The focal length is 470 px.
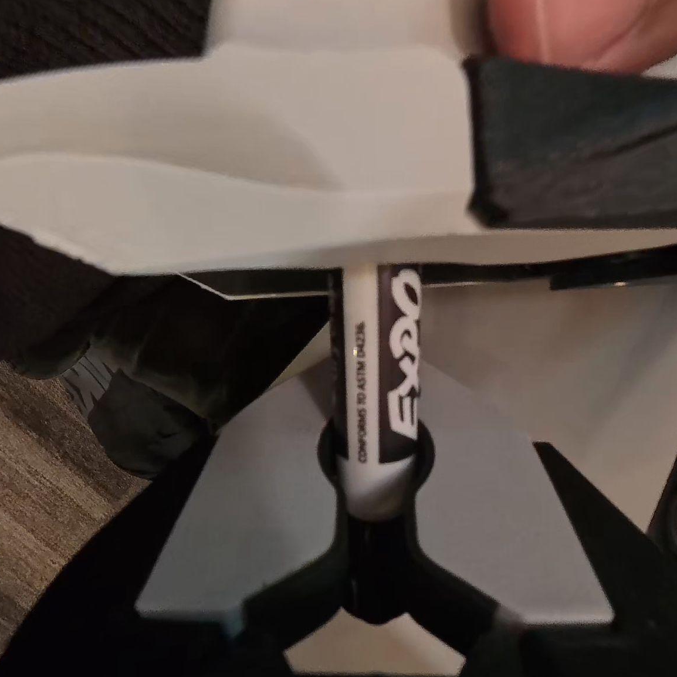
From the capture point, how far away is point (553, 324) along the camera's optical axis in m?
0.166

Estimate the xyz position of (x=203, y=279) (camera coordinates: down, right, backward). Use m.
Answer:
(-0.014, -0.033, -0.125)

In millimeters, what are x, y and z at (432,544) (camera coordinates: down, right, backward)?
(33, 15, -70)

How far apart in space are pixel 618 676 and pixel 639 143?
6.0cm

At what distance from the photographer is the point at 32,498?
1.427 metres

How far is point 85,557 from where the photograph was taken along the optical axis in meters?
0.072

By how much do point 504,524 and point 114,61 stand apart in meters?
0.153

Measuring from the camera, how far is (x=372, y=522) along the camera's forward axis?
0.093 m

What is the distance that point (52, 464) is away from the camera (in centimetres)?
135.5

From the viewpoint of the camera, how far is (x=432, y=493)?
3.15 inches

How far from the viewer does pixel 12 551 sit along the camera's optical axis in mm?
1546

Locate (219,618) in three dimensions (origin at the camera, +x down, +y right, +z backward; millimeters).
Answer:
(38, -16, -61)

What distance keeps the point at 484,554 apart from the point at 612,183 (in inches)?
2.11

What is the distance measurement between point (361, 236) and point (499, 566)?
5.2cm

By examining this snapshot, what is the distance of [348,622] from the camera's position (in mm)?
240

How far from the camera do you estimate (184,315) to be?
269 mm
